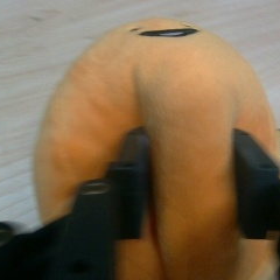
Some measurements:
Does the plush near (189, 169) sit beyond the 0.036m mark from the camera? True or false?
Answer:
true
Give me the range from the camera to the spot at (15, 104). I need it in meters. Roughly is fine.
Answer:
0.21m
distance from the spot at (195, 252) to the plush near (189, 169)? I need it in meters. Roughly is fine.
Answer:
0.03m
Can you tell how far the spot at (195, 252) is from the camera? I need it in meters. Roughly is fine.
Answer:
0.09m
